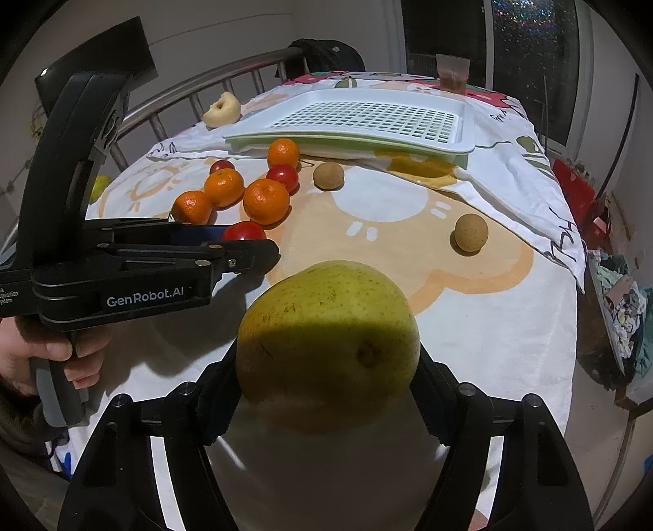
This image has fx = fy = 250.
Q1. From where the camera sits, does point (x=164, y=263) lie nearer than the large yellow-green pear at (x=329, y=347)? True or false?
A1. false

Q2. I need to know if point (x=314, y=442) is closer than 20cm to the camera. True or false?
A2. true

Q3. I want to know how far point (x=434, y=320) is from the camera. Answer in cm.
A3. That's 13.0cm.

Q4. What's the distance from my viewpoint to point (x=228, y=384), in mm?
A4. I'd say 80mm.

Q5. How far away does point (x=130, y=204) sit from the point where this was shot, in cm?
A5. Approximately 28.4cm.

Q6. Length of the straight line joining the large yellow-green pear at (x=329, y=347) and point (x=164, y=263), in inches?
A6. approx 3.0in

